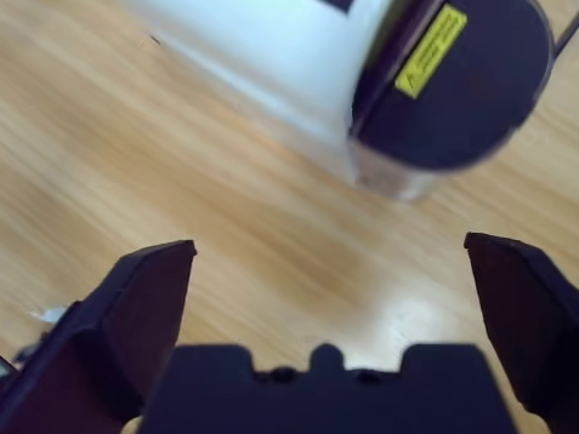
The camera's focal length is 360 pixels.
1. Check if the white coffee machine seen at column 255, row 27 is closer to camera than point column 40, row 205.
yes
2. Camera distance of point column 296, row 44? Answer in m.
Along the camera's viewing axis, point column 296, row 44 is 0.163m out.
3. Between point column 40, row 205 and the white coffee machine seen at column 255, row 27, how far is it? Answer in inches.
The distance from the white coffee machine seen at column 255, row 27 to point column 40, row 205 is 14.6in.
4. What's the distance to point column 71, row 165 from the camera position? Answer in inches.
Point column 71, row 165 lies at roughly 16.6in from the camera.
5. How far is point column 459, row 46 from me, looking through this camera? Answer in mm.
Relative to the camera, point column 459, row 46 sits at a depth of 180mm.
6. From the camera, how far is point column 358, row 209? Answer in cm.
Relative to the camera, point column 358, row 209 sits at a depth of 35.1cm.
